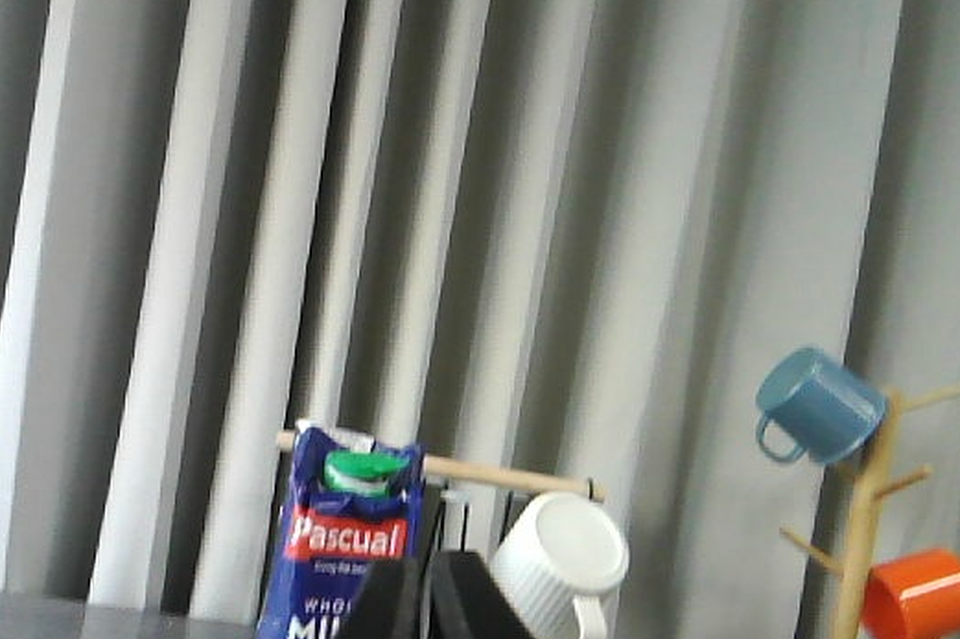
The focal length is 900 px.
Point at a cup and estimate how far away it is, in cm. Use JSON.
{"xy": [811, 395], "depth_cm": 72.7}
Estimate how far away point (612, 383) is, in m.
0.83
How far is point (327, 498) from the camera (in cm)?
36.8
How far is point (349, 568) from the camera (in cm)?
36.9
